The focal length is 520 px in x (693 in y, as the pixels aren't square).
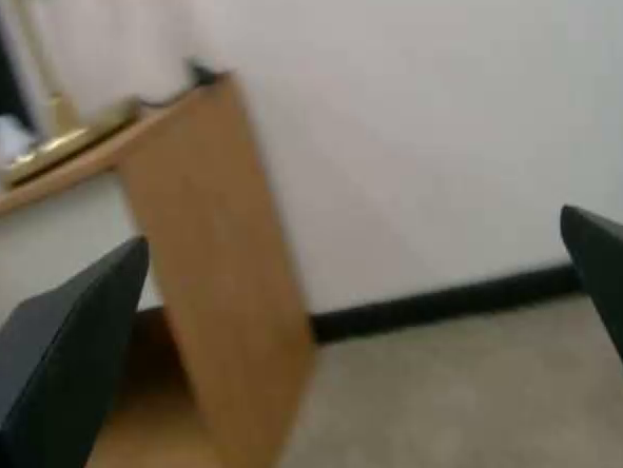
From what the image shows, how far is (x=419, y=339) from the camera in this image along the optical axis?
0.909 m

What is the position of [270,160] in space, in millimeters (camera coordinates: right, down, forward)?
(-74, -100, 930)

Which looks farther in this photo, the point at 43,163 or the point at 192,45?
the point at 192,45

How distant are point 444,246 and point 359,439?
27.4 cm

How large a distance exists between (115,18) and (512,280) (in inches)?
30.80

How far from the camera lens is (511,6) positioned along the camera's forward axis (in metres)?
0.715

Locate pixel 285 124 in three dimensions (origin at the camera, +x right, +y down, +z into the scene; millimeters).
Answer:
(-46, -143, 896)

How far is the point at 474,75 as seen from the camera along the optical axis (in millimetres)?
765

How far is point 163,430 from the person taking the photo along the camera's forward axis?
2.891 ft

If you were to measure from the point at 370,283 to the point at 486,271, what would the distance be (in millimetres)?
202

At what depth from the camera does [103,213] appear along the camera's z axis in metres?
0.648

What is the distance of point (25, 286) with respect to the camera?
2.421 ft

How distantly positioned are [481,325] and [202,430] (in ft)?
1.535

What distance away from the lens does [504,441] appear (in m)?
0.684

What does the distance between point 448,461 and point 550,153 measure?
0.367 m

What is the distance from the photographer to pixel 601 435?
2.072ft

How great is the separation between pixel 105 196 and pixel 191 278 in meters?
0.142

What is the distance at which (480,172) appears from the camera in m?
0.814

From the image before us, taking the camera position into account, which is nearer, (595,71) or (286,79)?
(595,71)

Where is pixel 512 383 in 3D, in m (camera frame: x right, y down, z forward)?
(0.286, 0.158, 0.751)
